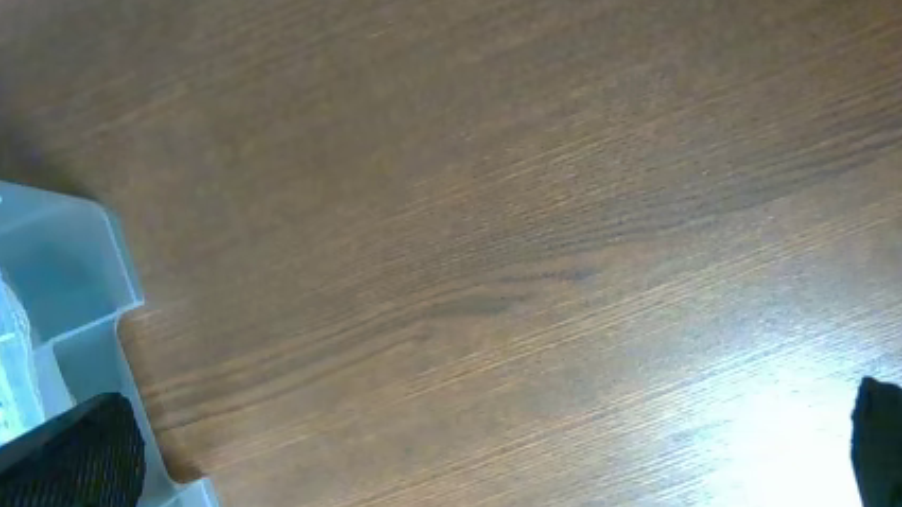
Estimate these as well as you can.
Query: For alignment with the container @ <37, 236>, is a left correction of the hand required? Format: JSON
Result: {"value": true}
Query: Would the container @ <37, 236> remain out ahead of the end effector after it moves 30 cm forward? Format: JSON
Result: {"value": false}
